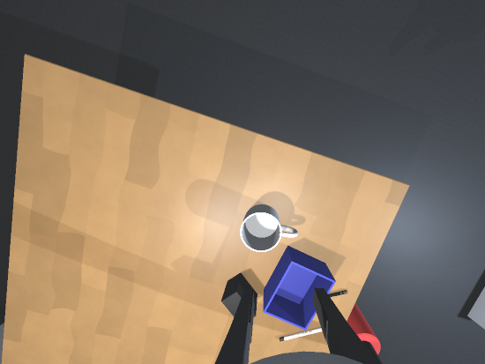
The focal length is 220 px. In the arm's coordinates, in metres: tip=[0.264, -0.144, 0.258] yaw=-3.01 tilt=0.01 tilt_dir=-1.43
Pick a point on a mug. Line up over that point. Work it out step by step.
Mug: at (264, 228)
Where the gripper would land: (272, 205)
Offset right in the image ≈ -0.019 m
Offset up in the image ≈ -0.051 m
Image right, in the arm's axes = (cos(yaw), sin(yaw)) = (cos(-3.01), sin(-3.01)) = (-0.991, -0.131)
Image up, in the arm's axes = (-sin(yaw), cos(yaw)) = (0.131, -0.991)
Move = offset right × image right + offset up × image up = -0.019 × (-0.991, -0.131) + (-0.051) × (0.131, -0.991) = (0.012, 0.053) m
New position = tip + move = (0.264, -0.144) + (0.012, 0.053) = (0.276, -0.091) m
Length of the move = √(0.012² + 0.053²) = 0.054 m
Lined up already (within 0.02 m)? 0.054 ≥ 0.02, so no
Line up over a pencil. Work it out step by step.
Pencil: at (338, 293)
Where the gripper would land: (272, 205)
Offset right in the image ≈ 0.150 m
Offset up in the image ≈ -0.214 m
Image right, in the arm's axes = (cos(yaw), sin(yaw)) = (cos(-3.01), sin(-3.01)) = (-0.991, -0.131)
Image up, in the arm's axes = (-sin(yaw), cos(yaw)) = (0.131, -0.991)
Move = offset right × image right + offset up × image up = 0.150 × (-0.991, -0.131) + (-0.214) × (0.131, -0.991) = (-0.177, 0.192) m
New position = tip + move = (0.264, -0.144) + (-0.177, 0.192) = (0.087, 0.048) m
Length of the move = √((-0.177)² + 0.192²) = 0.261 m
Lined up already (within 0.02 m)? 0.261 ≥ 0.02, so no
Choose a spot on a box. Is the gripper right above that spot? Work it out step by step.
Box: at (236, 293)
Where the gripper would land: (272, 205)
Offset right in the image ≈ -0.077 m
Offset up in the image ≈ -0.161 m
Image right, in the arm's axes = (cos(yaw), sin(yaw)) = (cos(-3.01), sin(-3.01)) = (-0.991, -0.131)
Image up, in the arm's axes = (-sin(yaw), cos(yaw)) = (0.131, -0.991)
Move = offset right × image right + offset up × image up = -0.077 × (-0.991, -0.131) + (-0.161) × (0.131, -0.991) = (0.055, 0.170) m
New position = tip + move = (0.264, -0.144) + (0.055, 0.170) = (0.319, 0.026) m
Length of the move = √(0.055² + 0.170²) = 0.179 m
Lined up (within 0.02 m)? 0.179 ≥ 0.02, so no
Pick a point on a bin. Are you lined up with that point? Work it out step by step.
Bin: at (295, 287)
Where the gripper would land: (272, 205)
Offset right in the image ≈ 0.051 m
Offset up in the image ≈ -0.198 m
Image right, in the arm's axes = (cos(yaw), sin(yaw)) = (cos(-3.01), sin(-3.01)) = (-0.991, -0.131)
Image up, in the arm's axes = (-sin(yaw), cos(yaw)) = (0.131, -0.991)
Move = offset right × image right + offset up × image up = 0.051 × (-0.991, -0.131) + (-0.198) × (0.131, -0.991) = (-0.076, 0.190) m
New position = tip + move = (0.264, -0.144) + (-0.076, 0.190) = (0.188, 0.046) m
Length of the move = √((-0.076)² + 0.190²) = 0.205 m
Lined up (within 0.02 m)? 0.205 ≥ 0.02, so no
